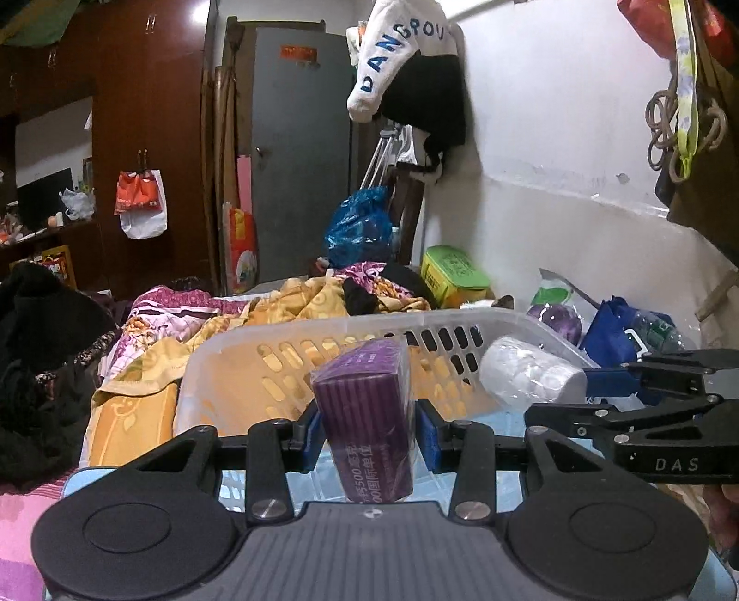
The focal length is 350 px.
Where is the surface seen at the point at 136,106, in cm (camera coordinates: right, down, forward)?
(-140.5, -133.8, 138.1)

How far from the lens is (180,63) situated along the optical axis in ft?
4.44

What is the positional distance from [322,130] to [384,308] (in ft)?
5.75

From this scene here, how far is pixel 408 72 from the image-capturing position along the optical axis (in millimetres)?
921

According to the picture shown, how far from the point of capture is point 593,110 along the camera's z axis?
61.2 centimetres

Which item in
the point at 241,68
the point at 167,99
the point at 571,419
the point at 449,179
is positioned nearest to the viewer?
the point at 571,419

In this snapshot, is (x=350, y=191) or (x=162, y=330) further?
(x=350, y=191)

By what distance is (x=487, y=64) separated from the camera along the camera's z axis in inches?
35.44

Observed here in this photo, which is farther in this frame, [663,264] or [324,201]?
[324,201]

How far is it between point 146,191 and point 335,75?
1.51m

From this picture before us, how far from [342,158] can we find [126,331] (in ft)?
6.58

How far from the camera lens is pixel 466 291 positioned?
1.10 meters

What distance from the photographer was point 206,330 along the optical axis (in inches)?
37.67

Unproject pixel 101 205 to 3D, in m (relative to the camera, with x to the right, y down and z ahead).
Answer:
(-1.696, -0.776, 1.578)

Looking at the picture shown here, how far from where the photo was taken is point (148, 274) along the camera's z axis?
190.9cm

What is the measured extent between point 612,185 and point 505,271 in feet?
1.61

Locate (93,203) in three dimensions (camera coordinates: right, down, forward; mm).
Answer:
(-1829, -827, 1610)

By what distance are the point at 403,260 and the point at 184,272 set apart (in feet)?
4.73

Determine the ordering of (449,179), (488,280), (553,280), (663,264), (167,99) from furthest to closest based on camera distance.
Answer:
(167,99) → (449,179) → (488,280) → (553,280) → (663,264)

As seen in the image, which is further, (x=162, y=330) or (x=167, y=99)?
(x=167, y=99)

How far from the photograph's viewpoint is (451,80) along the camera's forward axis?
1.00 metres

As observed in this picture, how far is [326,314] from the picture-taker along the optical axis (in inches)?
41.00

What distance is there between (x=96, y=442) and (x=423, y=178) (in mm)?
1383
